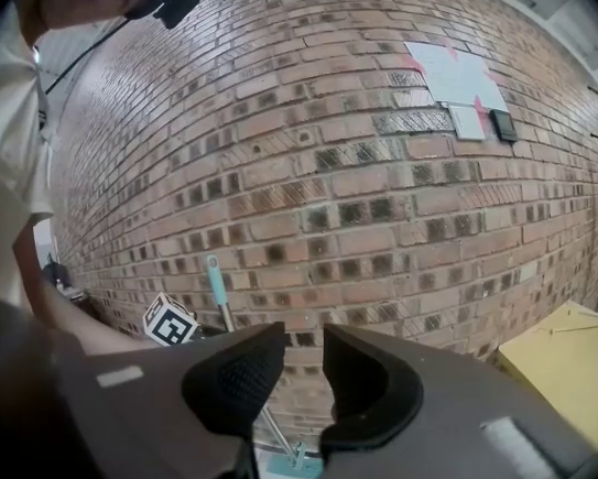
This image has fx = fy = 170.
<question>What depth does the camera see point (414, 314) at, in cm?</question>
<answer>approx. 33.2 centimeters</answer>
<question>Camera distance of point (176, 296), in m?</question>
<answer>approx. 0.472 meters</answer>
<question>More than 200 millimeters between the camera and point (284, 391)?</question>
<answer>yes</answer>
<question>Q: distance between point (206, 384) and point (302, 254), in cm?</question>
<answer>approx. 32.5 centimeters</answer>
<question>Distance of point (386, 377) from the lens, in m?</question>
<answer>approx. 0.047 meters</answer>
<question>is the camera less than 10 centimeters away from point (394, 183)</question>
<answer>no</answer>
